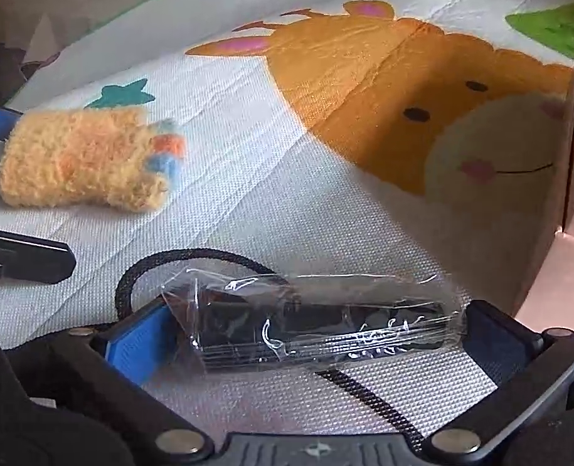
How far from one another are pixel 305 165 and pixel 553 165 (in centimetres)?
13.0

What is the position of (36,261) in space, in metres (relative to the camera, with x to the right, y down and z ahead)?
(-0.095, 0.012, 0.159)

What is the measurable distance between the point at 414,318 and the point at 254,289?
0.04 meters

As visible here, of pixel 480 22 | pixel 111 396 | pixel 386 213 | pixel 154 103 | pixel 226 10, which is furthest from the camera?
pixel 226 10

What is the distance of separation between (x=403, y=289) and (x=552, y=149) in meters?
0.15

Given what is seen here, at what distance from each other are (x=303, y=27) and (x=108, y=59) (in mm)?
351

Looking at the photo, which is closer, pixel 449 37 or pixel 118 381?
pixel 118 381

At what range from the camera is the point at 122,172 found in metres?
0.20

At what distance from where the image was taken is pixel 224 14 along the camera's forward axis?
578mm

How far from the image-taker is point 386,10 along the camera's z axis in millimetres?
351

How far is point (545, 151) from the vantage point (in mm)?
220

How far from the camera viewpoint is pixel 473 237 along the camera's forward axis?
181 mm

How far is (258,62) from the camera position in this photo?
28.5 cm

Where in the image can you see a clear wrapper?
[321, 325]

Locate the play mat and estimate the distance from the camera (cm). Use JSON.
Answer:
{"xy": [374, 159], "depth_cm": 22.1}

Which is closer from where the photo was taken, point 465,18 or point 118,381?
point 118,381

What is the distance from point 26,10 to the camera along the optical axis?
85.7cm

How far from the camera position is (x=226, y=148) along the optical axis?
229 millimetres

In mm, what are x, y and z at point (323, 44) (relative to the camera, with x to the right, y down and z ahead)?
(24, -130, 304)
